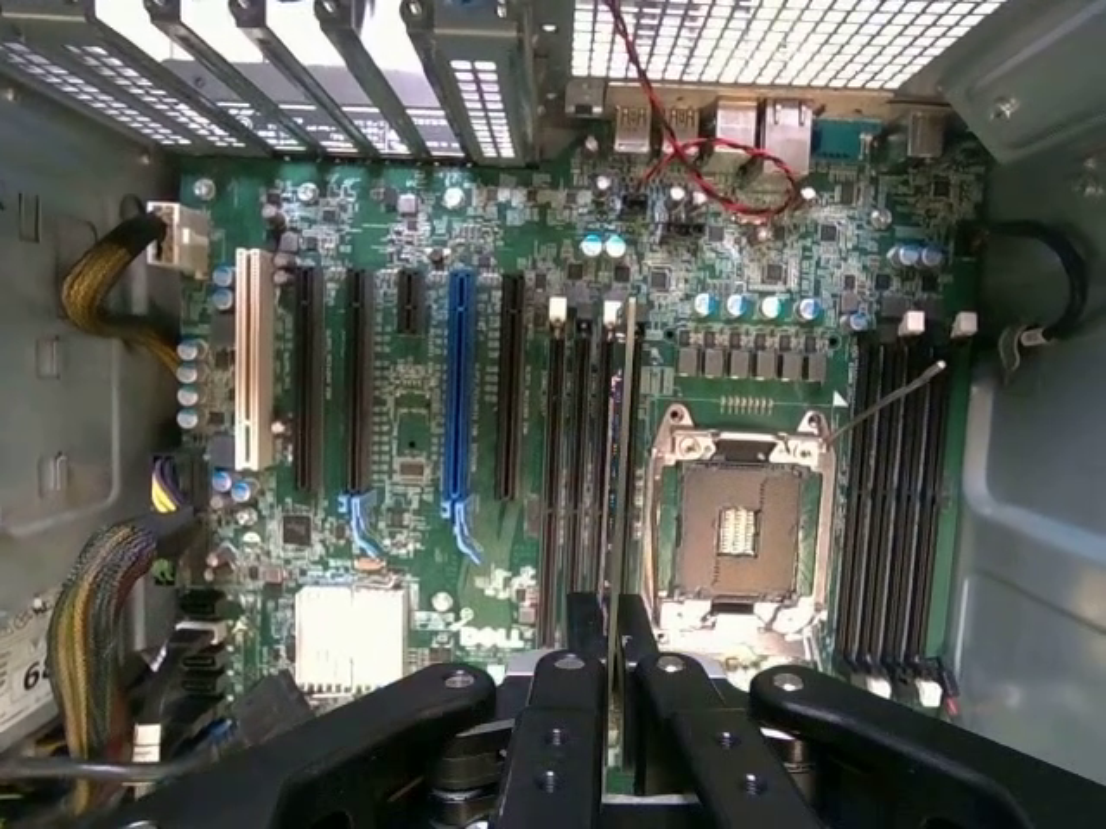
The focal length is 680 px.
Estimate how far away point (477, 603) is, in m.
0.285
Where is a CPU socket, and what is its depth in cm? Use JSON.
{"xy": [745, 517], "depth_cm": 27.9}
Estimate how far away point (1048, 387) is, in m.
0.238
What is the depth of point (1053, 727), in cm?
22.4
